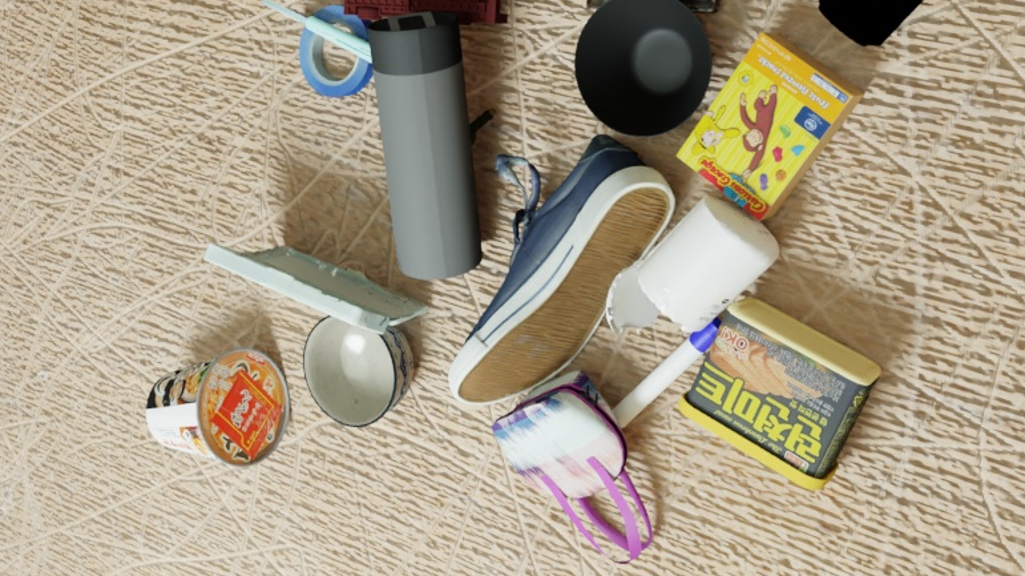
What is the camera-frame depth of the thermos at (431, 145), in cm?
112.6
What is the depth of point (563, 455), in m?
1.079
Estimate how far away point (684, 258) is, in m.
0.996
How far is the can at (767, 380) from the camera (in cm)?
100.3
